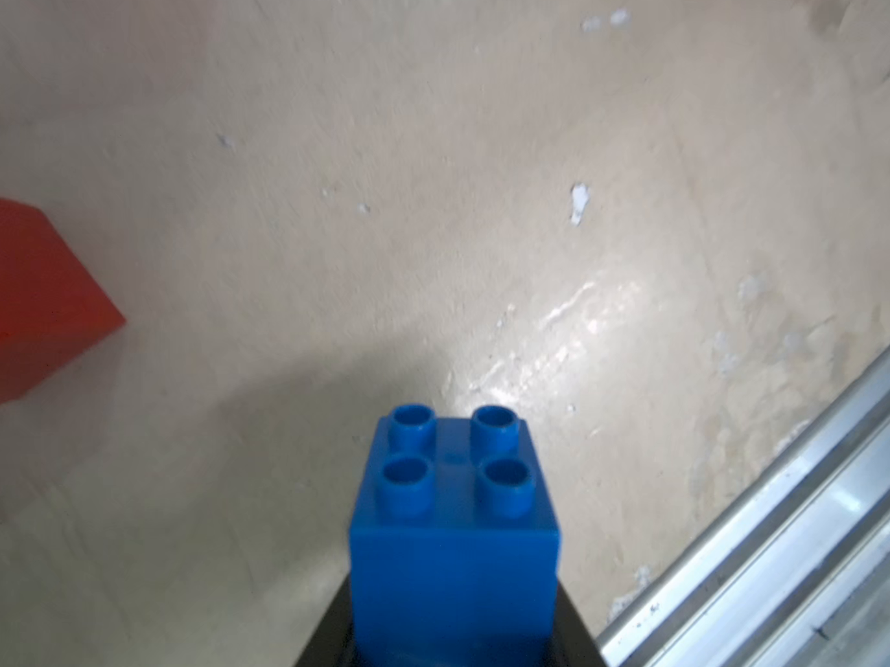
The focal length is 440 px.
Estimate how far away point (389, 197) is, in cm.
11.5
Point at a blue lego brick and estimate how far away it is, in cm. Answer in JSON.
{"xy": [452, 521], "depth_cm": 6.6}
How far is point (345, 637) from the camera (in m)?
0.071
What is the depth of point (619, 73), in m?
0.125
